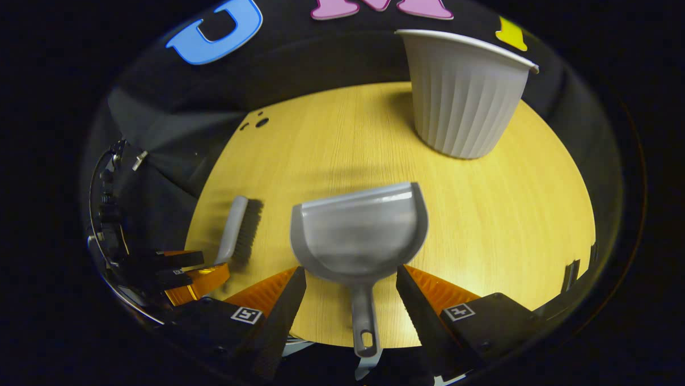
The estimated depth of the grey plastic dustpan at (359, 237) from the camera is 29.0 cm.
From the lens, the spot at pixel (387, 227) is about 28.5 cm away.
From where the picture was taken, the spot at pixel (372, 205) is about 30.7 cm away.
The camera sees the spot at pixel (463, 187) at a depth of 28.2 cm.
